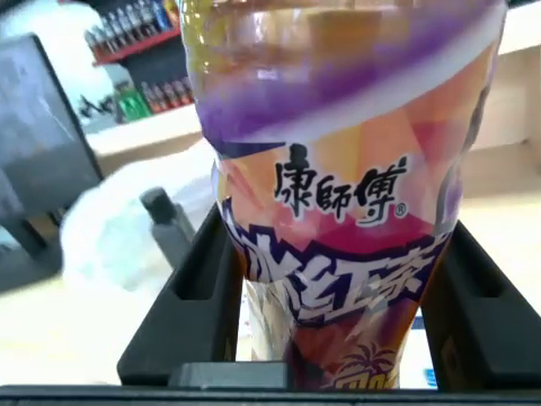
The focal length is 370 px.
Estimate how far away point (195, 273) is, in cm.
9.1
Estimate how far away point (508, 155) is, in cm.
50.6
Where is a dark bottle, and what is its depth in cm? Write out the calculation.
Position in the image: (171, 230)
Edges: (152, 234), (185, 216)
Size in pixels = √((185 − 152)² + (234 − 216)²) = 38 px
Physical size ≈ 4.4 cm
Distance from the camera = focal length × physical size / size in pixels = 370 × 4.4 / 38 = 42.8 cm
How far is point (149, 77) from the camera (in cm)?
219.8
